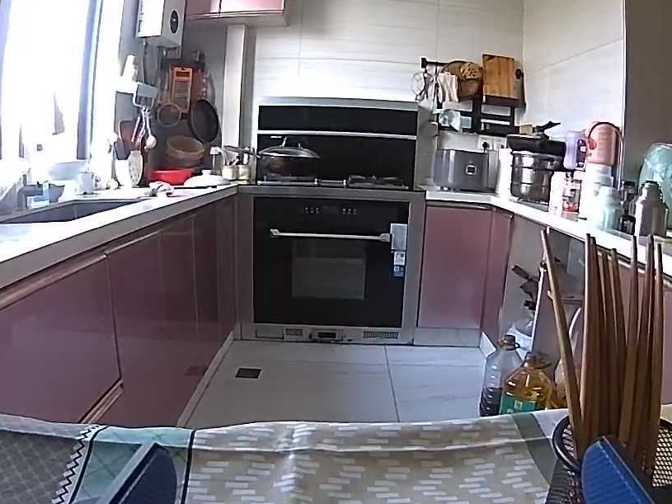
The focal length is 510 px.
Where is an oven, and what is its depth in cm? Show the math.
Pixel: (331, 259)
Edge pixels: (239, 260), (420, 267)
Apparent size = sqrt((420 - 239)**2 + (267 - 260)**2) = 181 px
Actual size ~ 88.8 cm
Distance = focal length * actual size / apparent size = 510 * 88.8 / 181 = 250.2 cm
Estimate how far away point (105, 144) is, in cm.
200.8
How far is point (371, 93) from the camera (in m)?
2.751
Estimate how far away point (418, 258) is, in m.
2.466
